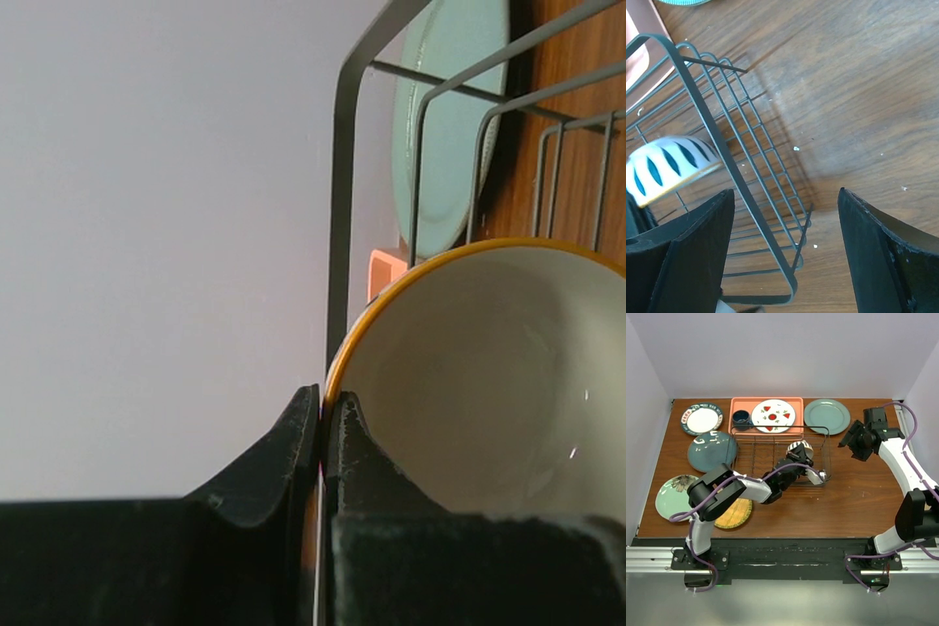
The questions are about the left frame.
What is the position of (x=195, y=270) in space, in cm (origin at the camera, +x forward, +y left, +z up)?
(50.8, 11.3, 4.1)

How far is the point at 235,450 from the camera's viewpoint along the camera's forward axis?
54.9 cm

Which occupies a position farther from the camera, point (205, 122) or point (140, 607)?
point (205, 122)

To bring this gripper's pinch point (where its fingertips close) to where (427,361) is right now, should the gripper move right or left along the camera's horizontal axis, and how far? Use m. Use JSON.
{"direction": "right", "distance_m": 0.030}

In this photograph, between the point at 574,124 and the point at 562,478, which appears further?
the point at 574,124

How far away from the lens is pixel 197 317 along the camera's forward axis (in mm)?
517

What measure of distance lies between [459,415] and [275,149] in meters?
0.394

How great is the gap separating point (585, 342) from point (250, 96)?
0.419 m

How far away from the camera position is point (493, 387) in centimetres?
15.7

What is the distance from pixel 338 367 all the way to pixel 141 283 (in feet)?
1.359

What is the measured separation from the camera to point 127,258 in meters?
0.499

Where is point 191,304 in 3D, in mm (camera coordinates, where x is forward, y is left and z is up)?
(514, 119, 8)

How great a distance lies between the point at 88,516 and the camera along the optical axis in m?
0.034

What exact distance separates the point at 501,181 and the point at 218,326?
317 millimetres

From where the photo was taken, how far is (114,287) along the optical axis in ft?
1.649

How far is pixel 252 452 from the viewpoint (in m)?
0.099

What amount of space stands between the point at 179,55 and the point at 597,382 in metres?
0.458

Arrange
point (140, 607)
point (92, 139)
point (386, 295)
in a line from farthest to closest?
point (92, 139) → point (386, 295) → point (140, 607)

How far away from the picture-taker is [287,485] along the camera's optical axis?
0.267ft

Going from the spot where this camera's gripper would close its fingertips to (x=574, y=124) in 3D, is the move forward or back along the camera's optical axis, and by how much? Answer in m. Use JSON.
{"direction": "forward", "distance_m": 0.074}

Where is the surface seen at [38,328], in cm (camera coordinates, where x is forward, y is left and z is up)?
(50.2, 25.9, -1.6)

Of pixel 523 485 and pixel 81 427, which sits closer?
pixel 523 485

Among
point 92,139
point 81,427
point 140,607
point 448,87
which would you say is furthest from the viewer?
point 81,427

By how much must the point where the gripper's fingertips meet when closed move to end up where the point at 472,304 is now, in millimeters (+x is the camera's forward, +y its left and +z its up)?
(0, -43, 28)

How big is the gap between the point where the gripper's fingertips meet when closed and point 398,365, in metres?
0.023

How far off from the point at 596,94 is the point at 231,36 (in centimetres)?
35.8

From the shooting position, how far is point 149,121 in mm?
478
